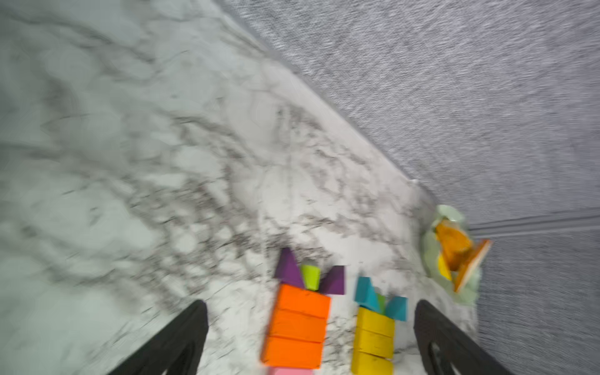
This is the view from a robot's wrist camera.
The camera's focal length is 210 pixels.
Prompt: L/R offset to the green stub located at x=311, y=272 from the tips?
Response: right by 0.8 centimeters

Prompt: What left-right shift would put the TCP in line with the purple triangle located at x=286, y=271?
Response: left by 2.6 centimeters

Prompt: How far ahead along the tool axis is the purple triangle located at x=286, y=271 from the TCP?
Response: 13.9 centimeters

Prompt: Still short of the green stub located at x=311, y=272 after the jaws advance 10 centimeters straight ahead?
Response: yes

